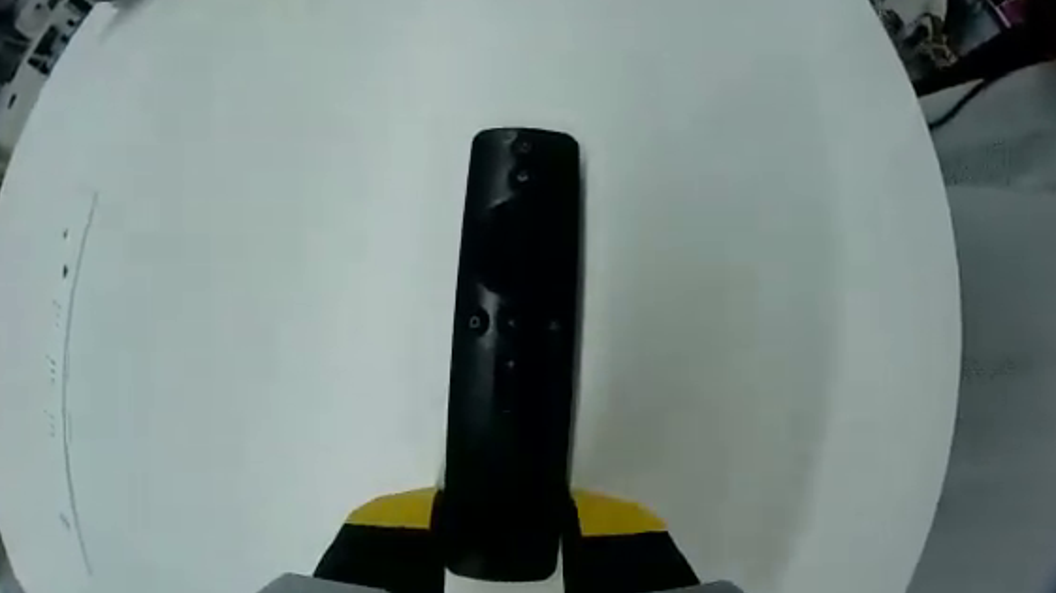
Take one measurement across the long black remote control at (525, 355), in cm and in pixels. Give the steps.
Actual span ≈ 3.5 cm
Edge pixels: (453, 349), (574, 360)
Span in the image = √((574 - 453)² + (360 - 349)²) = 121 px
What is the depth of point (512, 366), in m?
0.110
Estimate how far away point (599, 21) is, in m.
0.156
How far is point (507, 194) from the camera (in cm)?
11.8
